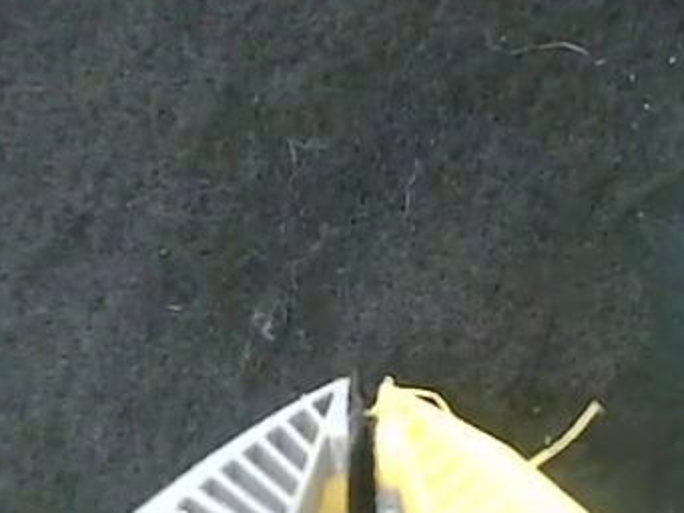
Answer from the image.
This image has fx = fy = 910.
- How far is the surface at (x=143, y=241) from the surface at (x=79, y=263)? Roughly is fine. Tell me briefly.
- approx 1 centimetre
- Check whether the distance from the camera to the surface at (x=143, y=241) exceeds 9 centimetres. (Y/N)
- Y
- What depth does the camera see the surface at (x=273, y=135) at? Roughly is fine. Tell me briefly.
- It's 15 centimetres away.
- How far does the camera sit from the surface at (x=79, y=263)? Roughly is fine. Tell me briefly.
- Depth: 15 centimetres.
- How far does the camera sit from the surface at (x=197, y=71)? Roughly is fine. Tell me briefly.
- Close to 15 centimetres.
